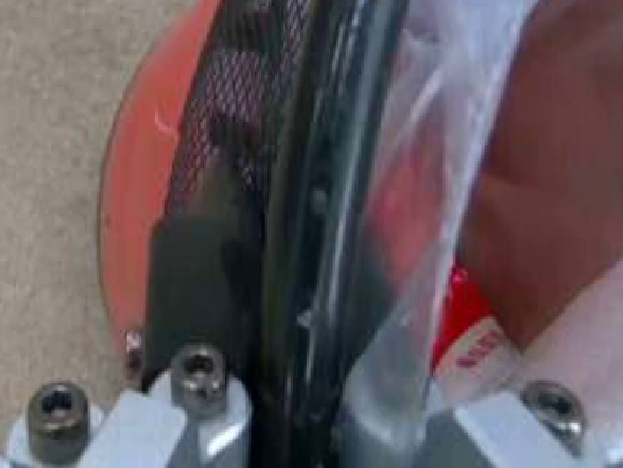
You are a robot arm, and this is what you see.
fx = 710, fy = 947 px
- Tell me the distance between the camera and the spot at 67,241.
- 354 mm
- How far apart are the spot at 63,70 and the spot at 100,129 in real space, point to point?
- 32 mm
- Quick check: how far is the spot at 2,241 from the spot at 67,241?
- 33 mm
